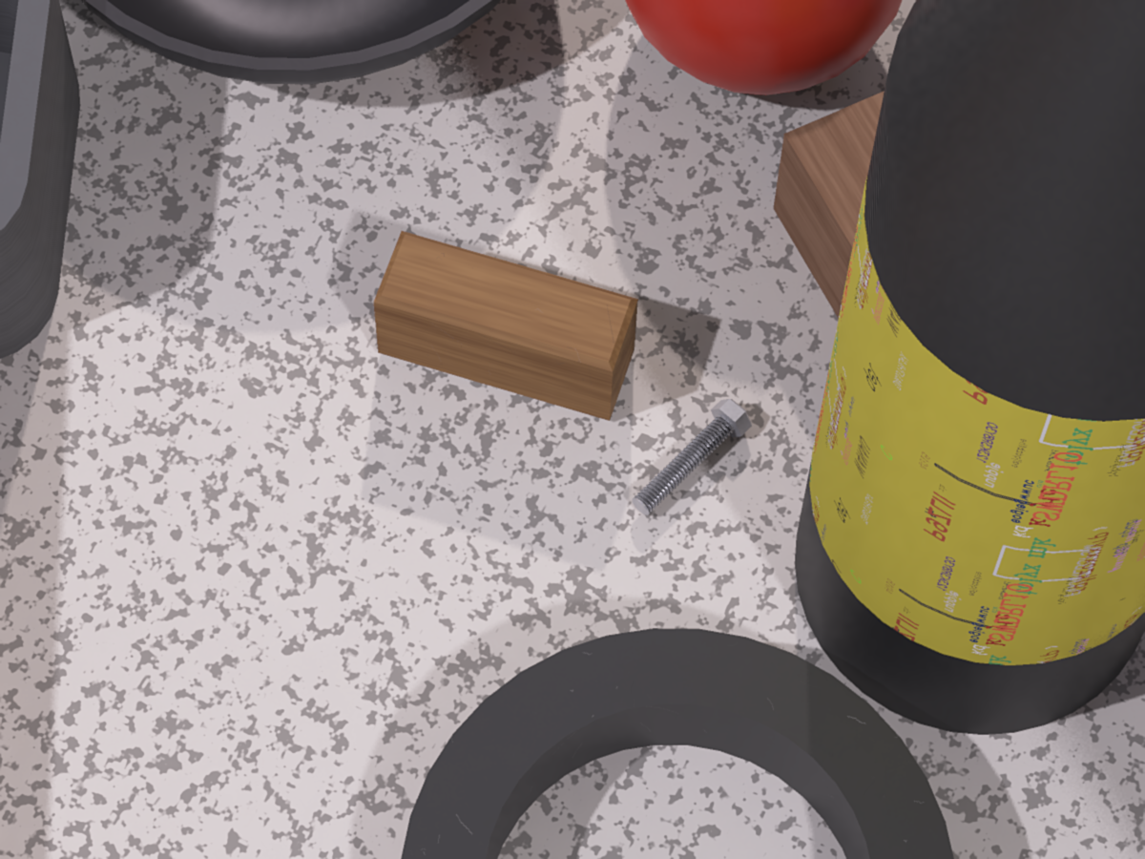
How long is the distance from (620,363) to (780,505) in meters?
0.046

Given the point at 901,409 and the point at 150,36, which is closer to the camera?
the point at 901,409

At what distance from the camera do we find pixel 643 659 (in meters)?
0.636

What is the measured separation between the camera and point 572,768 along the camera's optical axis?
2.130 ft

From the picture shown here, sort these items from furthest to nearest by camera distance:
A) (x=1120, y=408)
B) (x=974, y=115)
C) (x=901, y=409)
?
1. (x=901, y=409)
2. (x=1120, y=408)
3. (x=974, y=115)

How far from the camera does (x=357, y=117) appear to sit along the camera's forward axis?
2.352 ft

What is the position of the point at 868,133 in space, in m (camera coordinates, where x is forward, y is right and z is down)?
(0.679, 0.063, -0.063)

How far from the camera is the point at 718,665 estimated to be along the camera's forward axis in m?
0.636

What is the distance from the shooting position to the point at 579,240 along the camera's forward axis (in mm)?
704

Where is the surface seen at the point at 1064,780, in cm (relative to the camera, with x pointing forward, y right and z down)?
(65.2, 10.1, 7.2)

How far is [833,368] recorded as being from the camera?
587mm

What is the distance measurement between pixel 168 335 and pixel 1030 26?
27.6 centimetres

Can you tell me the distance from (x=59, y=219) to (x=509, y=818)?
6.67 inches

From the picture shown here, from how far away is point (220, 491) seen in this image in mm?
677

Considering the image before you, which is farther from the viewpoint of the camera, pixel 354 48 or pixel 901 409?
pixel 354 48

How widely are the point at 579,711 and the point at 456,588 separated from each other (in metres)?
0.050

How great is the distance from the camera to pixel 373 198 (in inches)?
27.87
